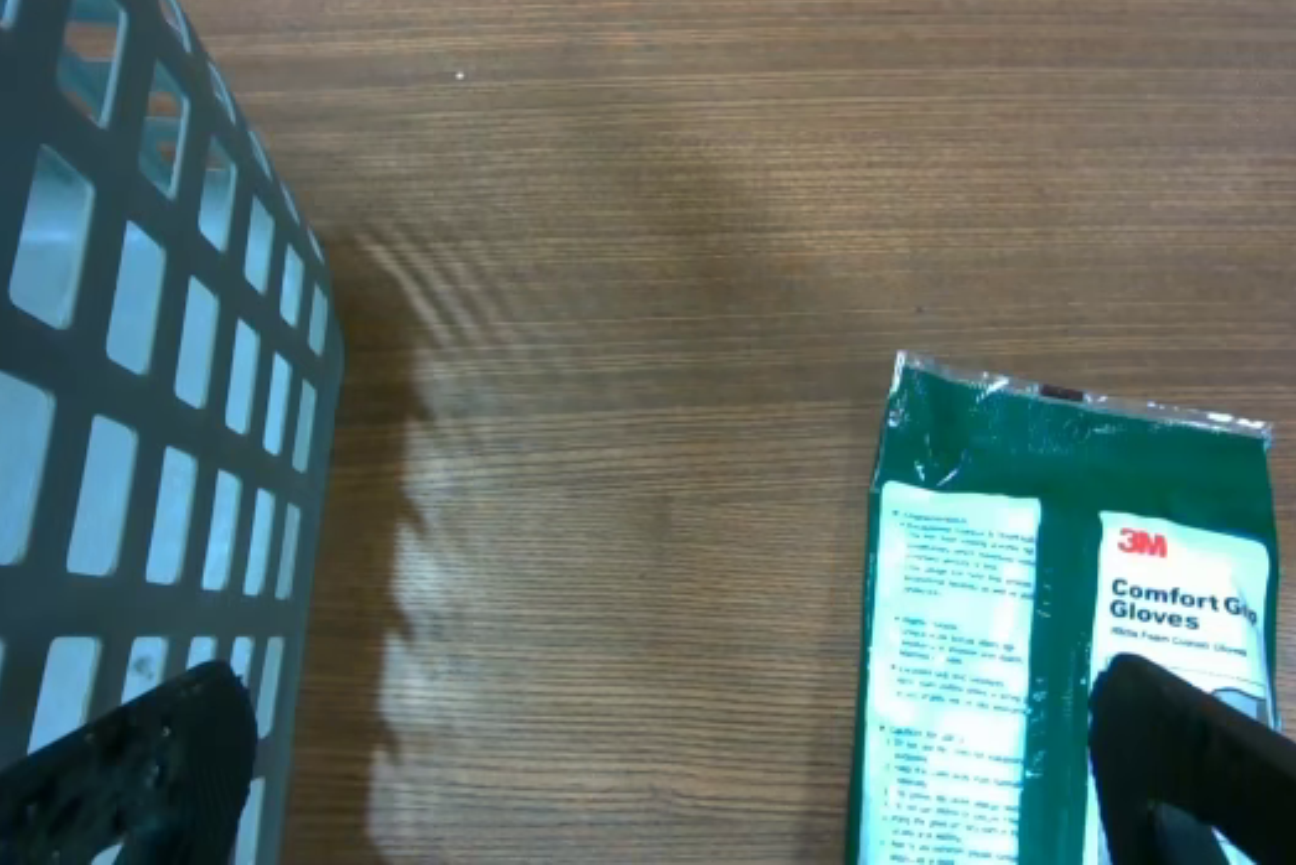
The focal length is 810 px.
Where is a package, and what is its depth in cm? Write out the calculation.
Position in the image: (1071, 546)
Endpoints: (865, 607), (1273, 633)
Span in pixels = sqrt((1273 - 865)^2 + (633 - 607)^2) = 409 px
Real span ≈ 13.0 cm
Depth = focal length * real span / span in pixels = 810 * 13.0 / 409 = 25.7 cm
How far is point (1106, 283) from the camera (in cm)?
30.1
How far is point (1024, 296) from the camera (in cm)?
30.0
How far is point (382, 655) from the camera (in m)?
0.27
